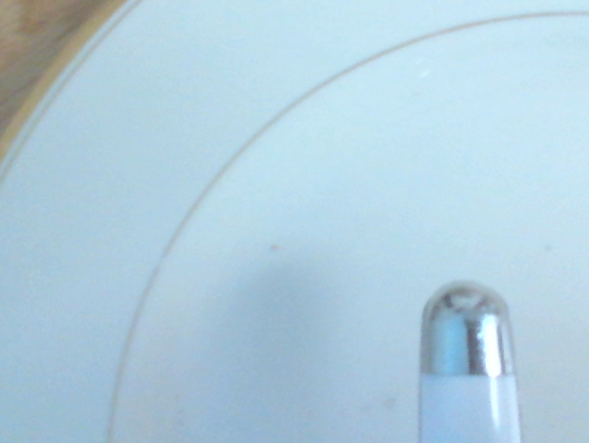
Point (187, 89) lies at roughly 18.0 centimeters from the camera.
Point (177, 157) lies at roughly 18.1 centimeters from the camera.
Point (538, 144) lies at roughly 17.4 centimeters from the camera.
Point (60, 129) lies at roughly 18.2 centimeters from the camera.
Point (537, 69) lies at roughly 17.3 centimeters from the camera.
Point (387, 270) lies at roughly 18.0 centimeters from the camera.
